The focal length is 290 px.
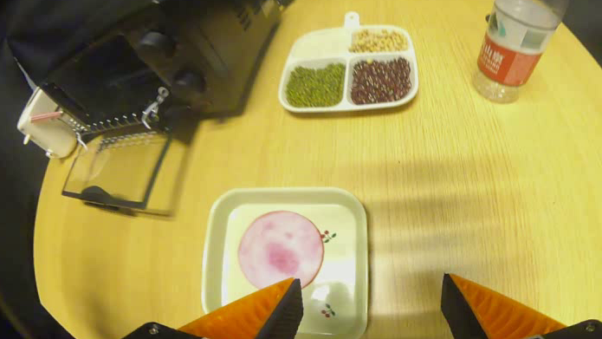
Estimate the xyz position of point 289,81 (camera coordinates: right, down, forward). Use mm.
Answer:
(-17, -114, 309)

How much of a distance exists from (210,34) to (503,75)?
0.293 m

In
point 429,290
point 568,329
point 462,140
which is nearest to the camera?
point 568,329

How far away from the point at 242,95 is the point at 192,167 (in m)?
0.119

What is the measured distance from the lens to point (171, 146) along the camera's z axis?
34.6cm

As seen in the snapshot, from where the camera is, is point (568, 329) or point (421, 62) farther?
point (421, 62)

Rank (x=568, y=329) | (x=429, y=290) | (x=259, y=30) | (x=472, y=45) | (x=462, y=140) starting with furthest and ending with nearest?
(x=259, y=30), (x=472, y=45), (x=462, y=140), (x=429, y=290), (x=568, y=329)

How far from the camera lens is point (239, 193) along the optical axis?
0.258 metres

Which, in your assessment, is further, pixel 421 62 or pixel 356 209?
pixel 421 62

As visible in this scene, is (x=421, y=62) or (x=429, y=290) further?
(x=421, y=62)

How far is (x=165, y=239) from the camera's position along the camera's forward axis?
28.1 centimetres

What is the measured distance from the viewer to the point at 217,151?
1.018 ft

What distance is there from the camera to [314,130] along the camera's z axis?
0.280 meters

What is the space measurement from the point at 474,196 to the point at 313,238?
0.141 meters

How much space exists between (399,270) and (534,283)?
11.8 centimetres

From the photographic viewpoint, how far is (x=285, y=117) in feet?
0.987

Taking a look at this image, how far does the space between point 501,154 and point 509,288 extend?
0.139 metres

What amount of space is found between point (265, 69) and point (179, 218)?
0.777 feet

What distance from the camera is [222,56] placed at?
10.75 inches

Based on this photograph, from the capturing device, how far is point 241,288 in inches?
8.94

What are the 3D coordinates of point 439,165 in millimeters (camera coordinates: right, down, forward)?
(121, -4, 222)

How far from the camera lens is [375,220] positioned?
218 millimetres

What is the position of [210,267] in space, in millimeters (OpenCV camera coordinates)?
(-87, 99, 231)
